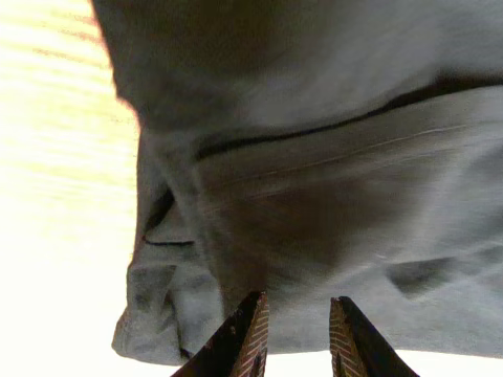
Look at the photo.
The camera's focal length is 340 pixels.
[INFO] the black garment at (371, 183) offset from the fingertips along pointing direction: 0.059 m
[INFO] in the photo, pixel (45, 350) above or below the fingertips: below
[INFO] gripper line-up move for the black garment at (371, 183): 0.030 m right / 0.011 m up
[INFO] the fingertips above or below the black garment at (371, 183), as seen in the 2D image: below
